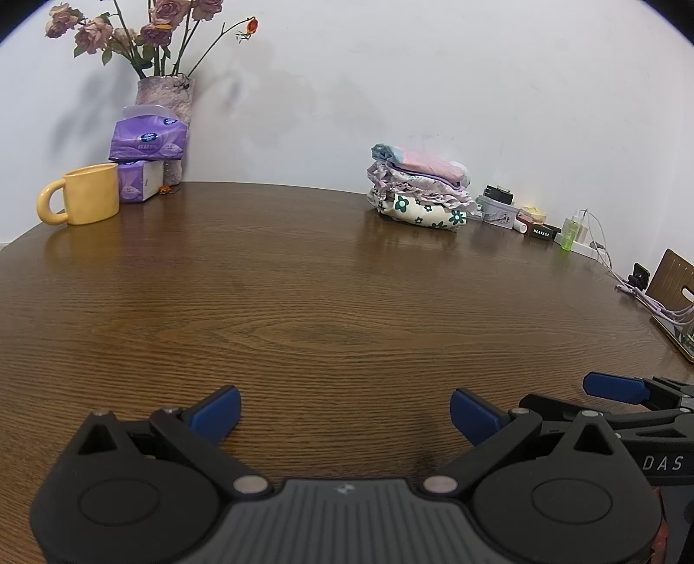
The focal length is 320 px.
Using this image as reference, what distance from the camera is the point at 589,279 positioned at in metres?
0.544

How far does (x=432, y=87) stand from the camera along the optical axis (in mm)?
621

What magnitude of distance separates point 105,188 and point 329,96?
51.0cm

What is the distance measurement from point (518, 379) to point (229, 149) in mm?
709

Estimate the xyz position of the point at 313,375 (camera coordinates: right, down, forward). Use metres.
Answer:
(-0.020, 0.036, 0.185)

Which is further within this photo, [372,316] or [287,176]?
[287,176]

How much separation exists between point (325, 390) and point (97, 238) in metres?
0.347

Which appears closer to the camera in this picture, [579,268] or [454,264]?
[454,264]

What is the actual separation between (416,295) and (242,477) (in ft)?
0.849

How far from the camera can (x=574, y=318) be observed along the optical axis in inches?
13.28

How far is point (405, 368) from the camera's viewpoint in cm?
20.5

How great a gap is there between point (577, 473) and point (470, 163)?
853mm

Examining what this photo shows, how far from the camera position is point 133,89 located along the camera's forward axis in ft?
1.591

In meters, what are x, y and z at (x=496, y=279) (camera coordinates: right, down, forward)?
(0.194, -0.045, 0.389)

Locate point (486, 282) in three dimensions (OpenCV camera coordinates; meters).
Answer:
(0.171, -0.039, 0.369)

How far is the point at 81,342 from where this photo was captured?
16.1 centimetres

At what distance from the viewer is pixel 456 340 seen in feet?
0.800

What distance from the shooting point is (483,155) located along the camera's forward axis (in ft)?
2.396

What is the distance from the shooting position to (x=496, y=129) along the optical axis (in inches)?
27.27

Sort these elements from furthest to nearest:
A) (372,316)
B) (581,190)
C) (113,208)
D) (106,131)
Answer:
(581,190), (106,131), (113,208), (372,316)

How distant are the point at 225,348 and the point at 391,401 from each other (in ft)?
0.346

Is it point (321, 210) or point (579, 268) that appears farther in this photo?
point (579, 268)

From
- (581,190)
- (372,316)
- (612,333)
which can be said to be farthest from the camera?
(581,190)
